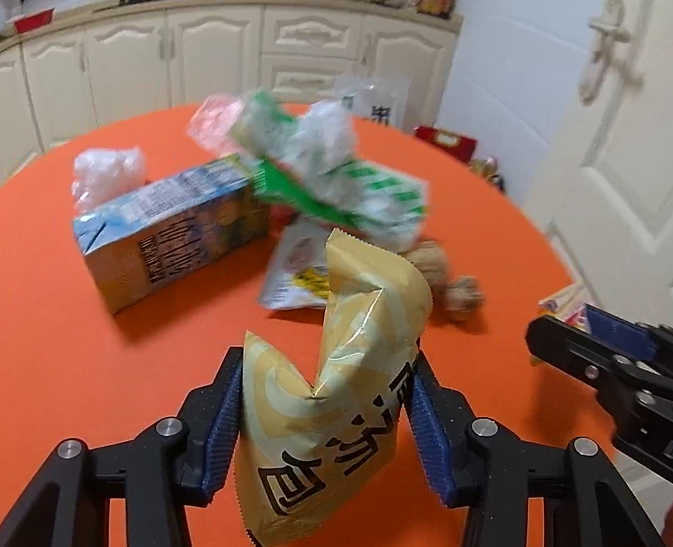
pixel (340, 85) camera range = 1430 mm
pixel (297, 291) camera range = 229 mm
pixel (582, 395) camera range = 204 mm
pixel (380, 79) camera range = 1414 mm
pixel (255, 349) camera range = 104 mm
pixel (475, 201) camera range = 351 mm
